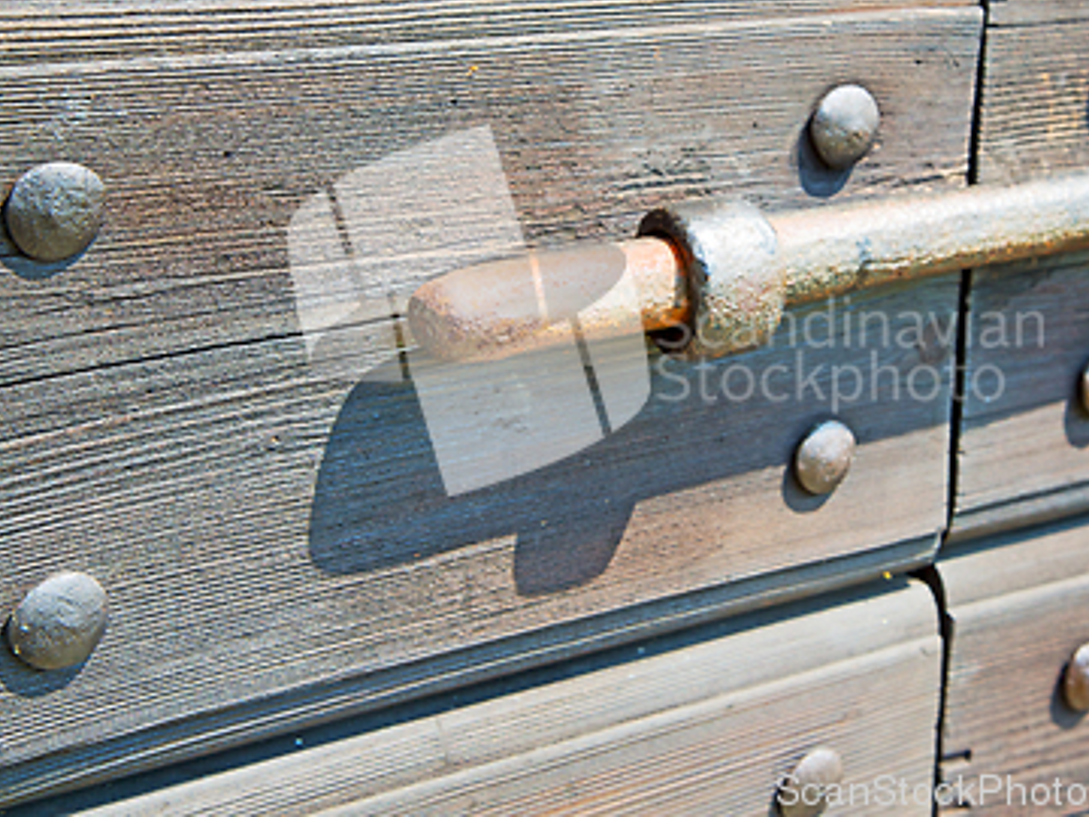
What's the camera depth reading for the nail head at 58,621?
A: 30.6 cm
B: 62.0 cm
C: 125.5 cm
D: 254.2 cm

A

What's the camera depth reading for the iron rivet at 55,210?
A: 13.6 cm
B: 28.7 cm
C: 6.4 cm
D: 60.5 cm

B

Could a parallel gripper set to 5.7 cm close around the nail head at 58,621?
A: No
B: Yes

B

How far should the jaws open to grab the iron rivet at 55,210?
A: 0.6 cm
B: 2.4 cm
C: 1.2 cm
D: 4.6 cm

B

